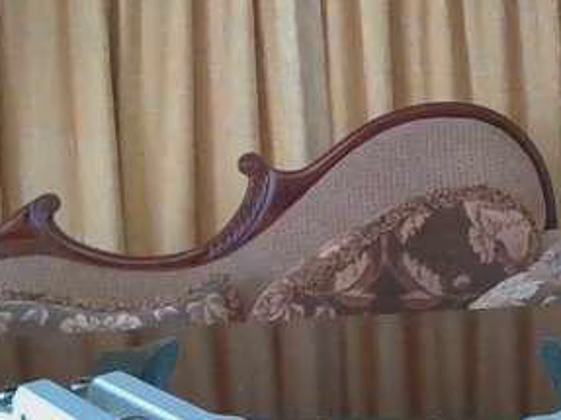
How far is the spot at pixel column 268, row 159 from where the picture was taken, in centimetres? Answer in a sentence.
The distance between the lens and the spot at pixel column 268, row 159 is 259.3 centimetres.
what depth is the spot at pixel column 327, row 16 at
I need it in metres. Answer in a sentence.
The depth of the spot at pixel column 327, row 16 is 2.590 metres.
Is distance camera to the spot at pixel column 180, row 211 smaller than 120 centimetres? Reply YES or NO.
NO
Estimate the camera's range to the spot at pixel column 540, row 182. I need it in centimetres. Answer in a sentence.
The estimated depth of the spot at pixel column 540, row 182 from the camera is 204.3 centimetres.
